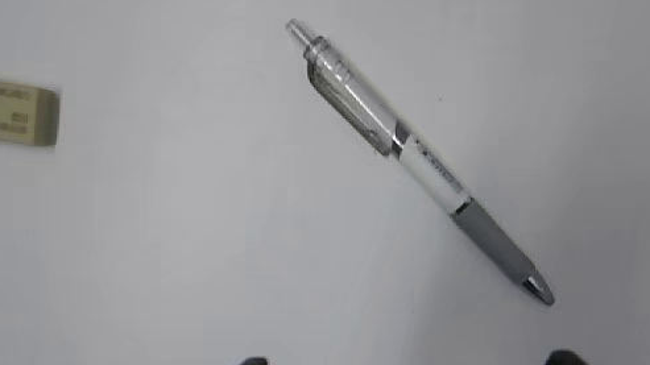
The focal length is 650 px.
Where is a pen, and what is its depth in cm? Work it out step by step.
Position in the image: (422, 162)
Edges: (286, 27), (553, 302)
Span in the image = sqrt((553 - 286)**2 + (302 - 27)**2) = 383 px
Physical span ~ 14.8 cm
Depth = focal length * physical span / span in the image = 650 * 14.8 / 383 = 25.1 cm
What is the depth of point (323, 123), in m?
0.249
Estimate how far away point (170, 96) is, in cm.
24.5
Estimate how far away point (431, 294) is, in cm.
26.2
